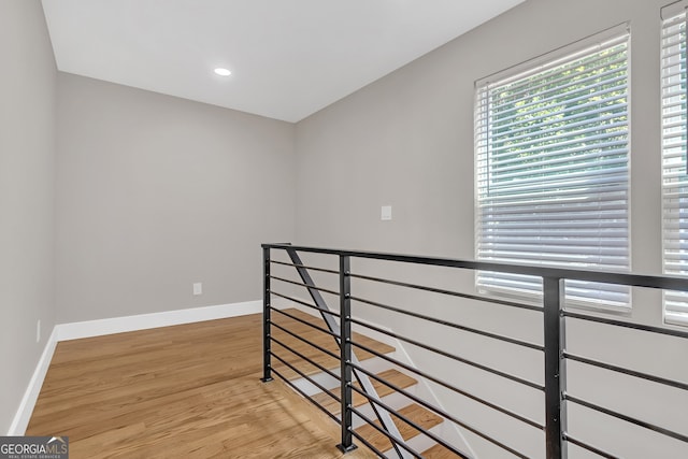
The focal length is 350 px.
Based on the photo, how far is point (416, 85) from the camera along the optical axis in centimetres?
287

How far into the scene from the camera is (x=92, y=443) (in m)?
1.70

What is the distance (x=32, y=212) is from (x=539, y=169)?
306 cm

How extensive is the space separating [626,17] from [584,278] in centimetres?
171

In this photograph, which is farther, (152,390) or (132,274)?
(132,274)

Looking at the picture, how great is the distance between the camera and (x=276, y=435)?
1.74 meters

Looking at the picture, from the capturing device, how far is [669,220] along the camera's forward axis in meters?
1.61

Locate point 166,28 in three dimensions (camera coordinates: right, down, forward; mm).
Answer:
(-1231, -1391, 2414)

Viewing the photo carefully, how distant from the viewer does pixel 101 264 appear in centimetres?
331

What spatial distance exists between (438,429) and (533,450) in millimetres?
694

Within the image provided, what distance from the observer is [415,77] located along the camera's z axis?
2873 mm

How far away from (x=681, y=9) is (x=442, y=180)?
1.47m

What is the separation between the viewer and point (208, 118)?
388 cm

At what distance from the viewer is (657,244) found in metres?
1.64

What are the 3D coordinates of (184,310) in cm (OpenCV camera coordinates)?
(-172, 87, 375)

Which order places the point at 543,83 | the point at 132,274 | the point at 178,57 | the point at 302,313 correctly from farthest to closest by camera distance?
the point at 302,313
the point at 132,274
the point at 178,57
the point at 543,83

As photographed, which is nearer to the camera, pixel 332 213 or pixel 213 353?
pixel 213 353

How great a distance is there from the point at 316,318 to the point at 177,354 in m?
1.48

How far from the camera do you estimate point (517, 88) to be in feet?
7.32

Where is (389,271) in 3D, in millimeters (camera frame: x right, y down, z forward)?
(411, 377, 3135)

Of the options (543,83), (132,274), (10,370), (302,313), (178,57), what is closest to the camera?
(10,370)

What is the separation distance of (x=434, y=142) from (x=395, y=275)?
1167 millimetres
